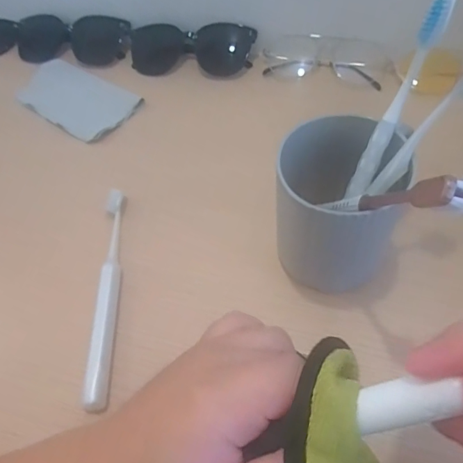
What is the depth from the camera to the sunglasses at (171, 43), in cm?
46.5
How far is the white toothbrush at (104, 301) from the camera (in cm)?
32.6
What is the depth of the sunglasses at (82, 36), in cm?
49.0
